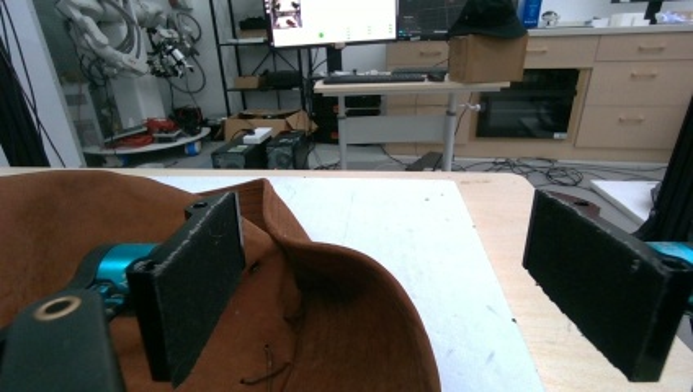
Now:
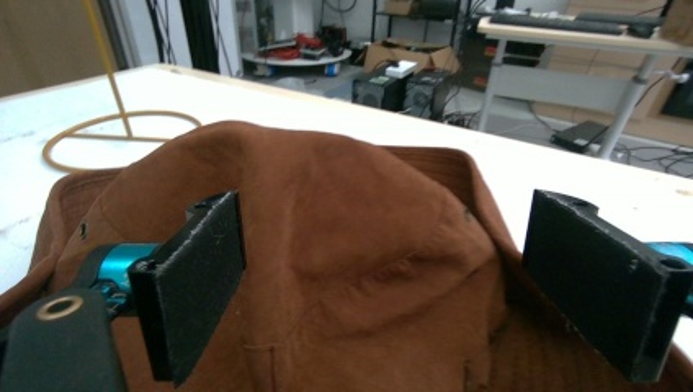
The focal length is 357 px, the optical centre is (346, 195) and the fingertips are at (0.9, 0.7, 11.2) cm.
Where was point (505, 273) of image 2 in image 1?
[291, 262]
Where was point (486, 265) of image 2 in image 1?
[266, 257]
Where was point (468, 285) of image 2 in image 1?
[252, 277]
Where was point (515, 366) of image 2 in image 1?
[317, 339]
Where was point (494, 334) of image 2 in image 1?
[293, 316]
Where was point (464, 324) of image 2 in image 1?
[258, 313]
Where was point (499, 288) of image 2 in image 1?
[288, 276]
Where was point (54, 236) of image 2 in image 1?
out of view
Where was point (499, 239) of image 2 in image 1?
[277, 234]
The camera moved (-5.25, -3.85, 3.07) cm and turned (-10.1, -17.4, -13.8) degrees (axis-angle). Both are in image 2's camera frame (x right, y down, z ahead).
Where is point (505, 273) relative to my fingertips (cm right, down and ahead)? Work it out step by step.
Match in image 1: (291, 262)
Lens distortion: small
Without the rotation = (291, 262) rotated by (10.1, 17.4, 13.8) degrees = (393, 197)
Disparity in x = 393 - 505 = -112 px
Pixels from centre = 393 - 346 = 47 px
Depth = (focal length * move right - pixels from centre * move ahead) / disparity = (357 * (-5.25) - 47 * 3.07) / (-112) = (-1874.25 - 144.29) / (-112) = -2018.54 / (-112) = 18.0 cm
Right of the camera = (x - centre x) * depth / focal length = (505 - 346) * 18.0 / 357 = 8.0 cm
Down from the camera = (y - centre y) * depth / focal length = (273 - 195) * 18.0 / 357 = 3.9 cm
From the fingertips = (right, down, depth) - fingertips = (8.0, 3.9, 18.0) - (0.9, 0.7, 11.2) = (7.1, 3.2, 6.8) cm
Is that point where the fingertips would close? no
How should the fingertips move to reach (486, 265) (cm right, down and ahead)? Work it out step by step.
Match in image 1: (266, 257)
Lens distortion: small
Without the rotation = (266, 257) rotated by (10.1, 17.4, 13.8) degrees = (371, 186)
Disparity in x = 371 - 486 = -115 px
Pixels from centre = 371 - 346 = 25 px
Depth = (focal length * move right - pixels from centre * move ahead) / disparity = (357 * (-5.25) - 25 * 3.07) / (-115) = (-1874.25 - 76.75) / (-115) = -1951 / (-115) = 17.0 cm
Right of the camera = (x - centre x) * depth / focal length = (486 - 346) * 17.0 / 357 = 6.7 cm
Down from the camera = (y - centre y) * depth / focal length = (265 - 195) * 17.0 / 357 = 3.3 cm
From the fingertips = (right, down, depth) - fingertips = (6.7, 3.3, 17.0) - (0.9, 0.7, 11.2) = (5.8, 2.6, 5.8) cm
Is that point where the fingertips would close? no
